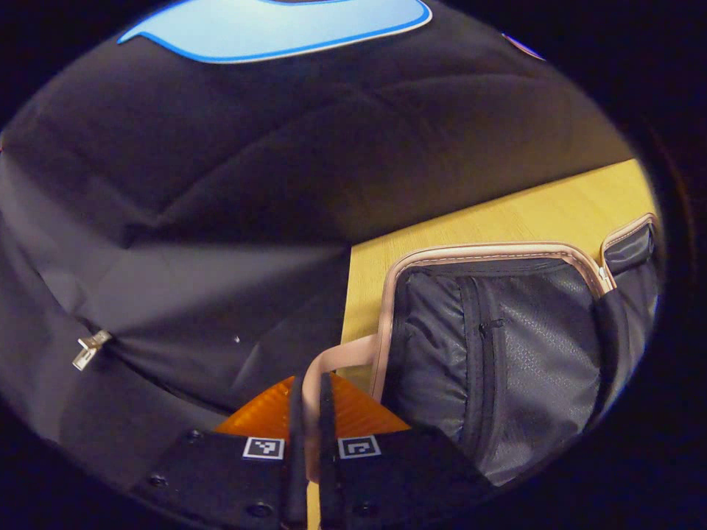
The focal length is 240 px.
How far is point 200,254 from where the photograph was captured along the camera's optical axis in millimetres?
309

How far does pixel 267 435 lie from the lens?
0.217 ft

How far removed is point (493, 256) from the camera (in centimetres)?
19.6

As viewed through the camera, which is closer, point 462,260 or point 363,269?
point 462,260

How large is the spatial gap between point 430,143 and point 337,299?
1.142 ft

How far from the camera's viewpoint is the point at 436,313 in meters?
0.19

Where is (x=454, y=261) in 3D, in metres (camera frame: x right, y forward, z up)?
(0.095, 0.207, 0.004)

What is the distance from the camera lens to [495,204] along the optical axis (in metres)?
0.33

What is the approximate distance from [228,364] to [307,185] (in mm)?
393

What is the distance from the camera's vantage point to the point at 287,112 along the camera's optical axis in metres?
0.19

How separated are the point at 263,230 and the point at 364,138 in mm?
203

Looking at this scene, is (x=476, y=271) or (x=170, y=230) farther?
(x=170, y=230)

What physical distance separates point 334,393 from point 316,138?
0.26 metres

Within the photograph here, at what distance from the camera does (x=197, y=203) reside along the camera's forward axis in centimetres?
25.3

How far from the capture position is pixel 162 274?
0.924 feet

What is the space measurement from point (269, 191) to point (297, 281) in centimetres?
19.7

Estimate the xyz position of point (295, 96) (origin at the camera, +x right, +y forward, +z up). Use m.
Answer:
(-0.046, 0.171, 0.191)

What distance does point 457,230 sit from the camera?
0.35 m

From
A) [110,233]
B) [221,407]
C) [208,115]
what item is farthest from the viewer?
[221,407]

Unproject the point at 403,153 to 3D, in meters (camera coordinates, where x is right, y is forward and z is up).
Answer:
(0.066, 0.251, 0.150)

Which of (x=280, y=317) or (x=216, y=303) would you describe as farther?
(x=280, y=317)

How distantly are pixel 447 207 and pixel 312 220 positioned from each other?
0.21m

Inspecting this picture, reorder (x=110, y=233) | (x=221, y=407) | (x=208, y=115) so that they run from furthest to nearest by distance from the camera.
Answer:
1. (x=221, y=407)
2. (x=110, y=233)
3. (x=208, y=115)
